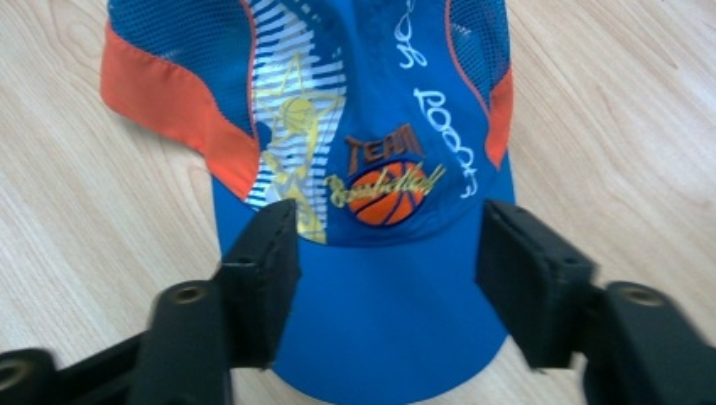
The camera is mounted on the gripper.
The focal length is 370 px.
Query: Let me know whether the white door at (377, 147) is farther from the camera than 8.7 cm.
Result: I don't see the white door anywhere in the frame.
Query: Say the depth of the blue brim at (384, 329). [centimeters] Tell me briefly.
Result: About 16.5 cm from the camera.
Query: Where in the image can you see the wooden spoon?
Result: I can't find the wooden spoon in this picture.
